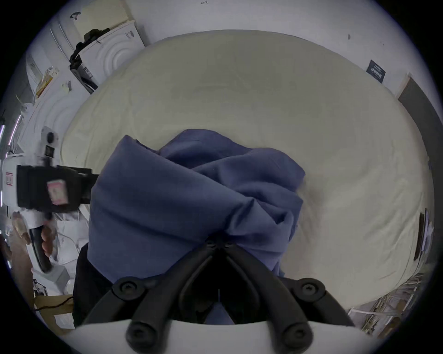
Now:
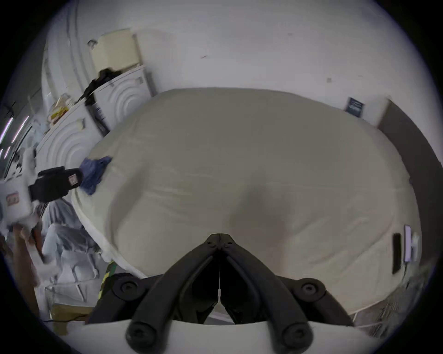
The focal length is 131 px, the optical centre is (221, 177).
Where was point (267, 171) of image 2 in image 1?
[303, 88]
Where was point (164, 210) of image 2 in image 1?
[146, 140]
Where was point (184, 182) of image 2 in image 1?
[179, 98]
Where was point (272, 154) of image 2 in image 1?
[303, 74]
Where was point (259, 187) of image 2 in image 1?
[298, 104]
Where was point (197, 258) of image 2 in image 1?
on the gripper
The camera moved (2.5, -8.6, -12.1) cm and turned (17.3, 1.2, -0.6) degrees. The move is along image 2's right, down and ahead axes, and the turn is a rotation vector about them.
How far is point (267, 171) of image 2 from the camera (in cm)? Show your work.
In image 1: (303, 88)
Lens distortion: too large to triangulate
Estimated depth ~ 33.7 cm
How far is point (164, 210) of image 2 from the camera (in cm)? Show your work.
In image 1: (146, 140)
Lens distortion: too large to triangulate
Estimated depth ~ 29.9 cm
